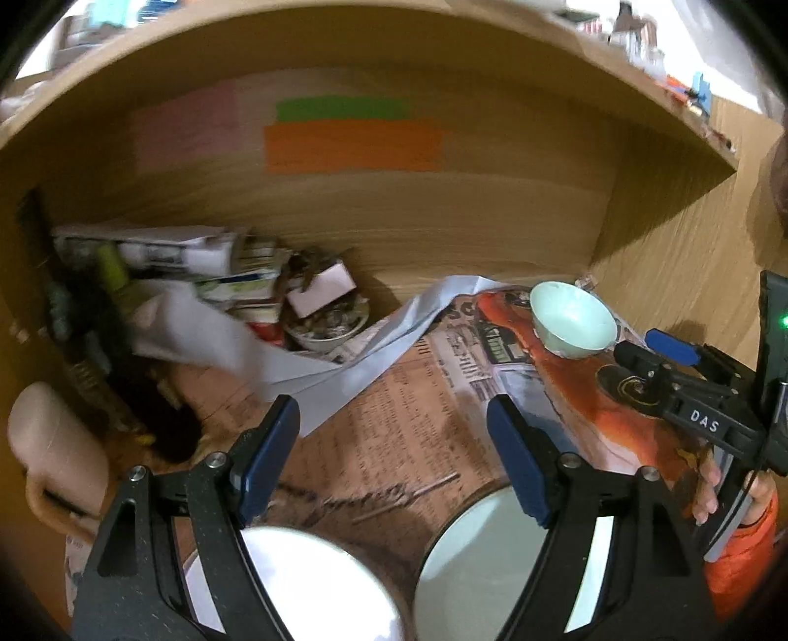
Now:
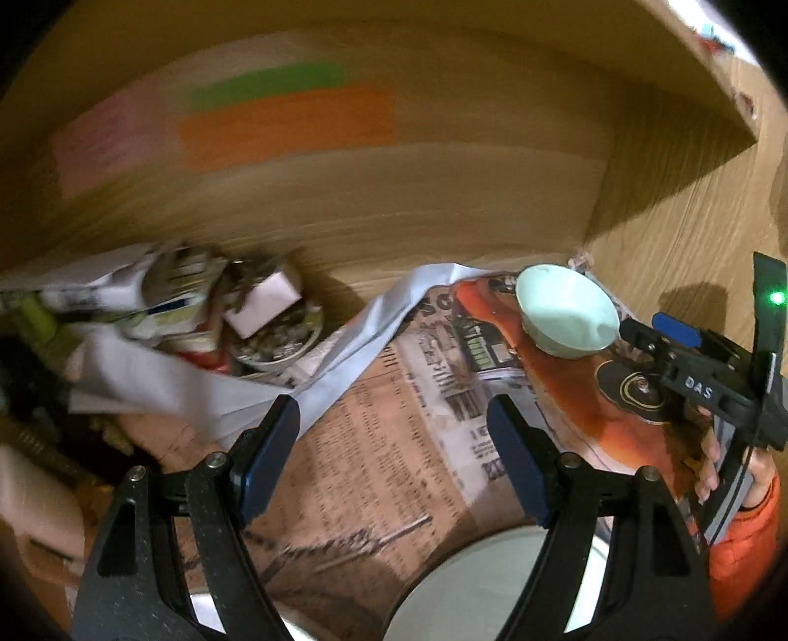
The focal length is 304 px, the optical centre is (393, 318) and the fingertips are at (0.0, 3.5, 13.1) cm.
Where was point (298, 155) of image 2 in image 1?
[360, 171]
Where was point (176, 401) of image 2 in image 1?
[235, 363]
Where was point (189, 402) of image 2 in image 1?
[247, 367]
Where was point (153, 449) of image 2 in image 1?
[203, 406]
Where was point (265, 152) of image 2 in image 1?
[333, 164]
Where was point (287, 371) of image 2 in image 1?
[336, 350]
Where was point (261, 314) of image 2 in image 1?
[320, 298]
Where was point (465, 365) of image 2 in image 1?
[486, 358]
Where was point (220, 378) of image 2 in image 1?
[275, 350]
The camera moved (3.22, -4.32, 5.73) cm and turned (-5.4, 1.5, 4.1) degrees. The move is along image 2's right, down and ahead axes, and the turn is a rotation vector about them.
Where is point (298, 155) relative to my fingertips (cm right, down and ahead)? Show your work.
Match in image 1: (360, 171)
Lens distortion: too large to triangulate
Depth ~ 24.7 cm
Right of the camera ~ -8.9 cm
Down from the camera ~ -15.4 cm
From the fingertips = (right, down, depth) - fingertips = (-8.9, -15.4, 24.7) - (0.0, 3.5, 13.1) = (-8.9, -18.9, 11.6) cm
Would the fingertips close on that exact spot? no
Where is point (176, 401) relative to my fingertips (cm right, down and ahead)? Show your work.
Match in image 1: (235, 363)
Lens distortion: too large to triangulate
Depth ~ 20.7 cm
Right of the camera ~ -18.8 cm
Down from the camera ~ 7.2 cm
From the fingertips = (right, down, depth) - fingertips = (-18.8, 7.2, 20.7) - (0.0, 3.5, 13.1) = (-18.8, 3.7, 7.6) cm
Would the fingertips close on that exact spot? no
